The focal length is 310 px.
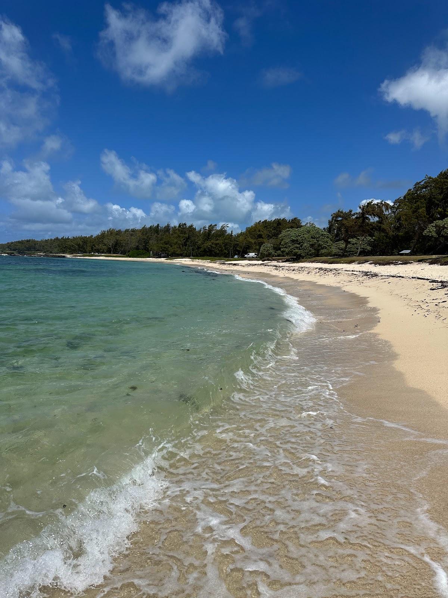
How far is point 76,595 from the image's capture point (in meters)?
2.51

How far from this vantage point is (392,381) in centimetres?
649

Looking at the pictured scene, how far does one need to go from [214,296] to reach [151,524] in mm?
18253

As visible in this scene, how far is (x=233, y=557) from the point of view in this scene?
9.20 ft

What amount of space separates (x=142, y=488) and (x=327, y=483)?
2.22 m

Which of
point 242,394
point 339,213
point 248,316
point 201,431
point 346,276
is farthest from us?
point 339,213

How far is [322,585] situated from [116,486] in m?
2.43

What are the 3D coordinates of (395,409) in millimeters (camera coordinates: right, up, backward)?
(2994, -1921, -5336)

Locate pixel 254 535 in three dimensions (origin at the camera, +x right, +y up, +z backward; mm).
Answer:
(299, -2314, -3008)

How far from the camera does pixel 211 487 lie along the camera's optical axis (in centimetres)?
369

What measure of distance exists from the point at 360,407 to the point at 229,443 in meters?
2.57

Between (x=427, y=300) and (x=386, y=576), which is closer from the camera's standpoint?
(x=386, y=576)

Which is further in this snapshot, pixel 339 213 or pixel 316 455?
pixel 339 213

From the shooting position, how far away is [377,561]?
2.64 meters

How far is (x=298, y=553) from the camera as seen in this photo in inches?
109

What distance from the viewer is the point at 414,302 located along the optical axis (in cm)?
1472

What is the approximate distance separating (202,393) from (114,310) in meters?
10.0

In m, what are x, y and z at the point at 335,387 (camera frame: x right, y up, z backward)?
(2.34, -1.86, -6.45)

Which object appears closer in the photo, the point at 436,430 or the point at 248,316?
the point at 436,430

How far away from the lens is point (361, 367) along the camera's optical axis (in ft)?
24.8

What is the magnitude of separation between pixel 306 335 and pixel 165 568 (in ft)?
29.4

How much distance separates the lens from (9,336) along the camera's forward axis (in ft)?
31.7

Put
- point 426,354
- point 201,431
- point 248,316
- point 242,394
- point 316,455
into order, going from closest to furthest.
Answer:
point 316,455
point 201,431
point 242,394
point 426,354
point 248,316
